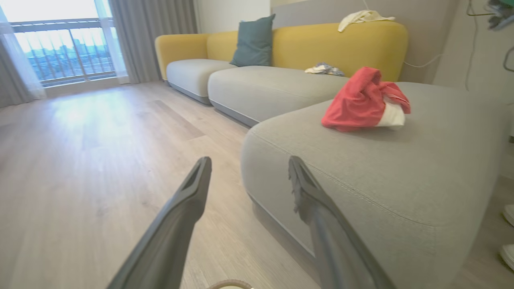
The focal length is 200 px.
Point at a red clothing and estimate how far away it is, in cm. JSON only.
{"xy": [357, 102], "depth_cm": 47.5}
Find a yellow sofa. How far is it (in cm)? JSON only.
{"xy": [341, 44], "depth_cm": 127.0}
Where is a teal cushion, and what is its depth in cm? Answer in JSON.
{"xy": [253, 42], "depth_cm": 176.1}
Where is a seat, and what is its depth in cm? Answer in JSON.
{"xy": [401, 181], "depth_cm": 35.0}
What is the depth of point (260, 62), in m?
1.741
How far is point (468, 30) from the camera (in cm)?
111.5
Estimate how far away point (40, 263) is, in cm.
57.7
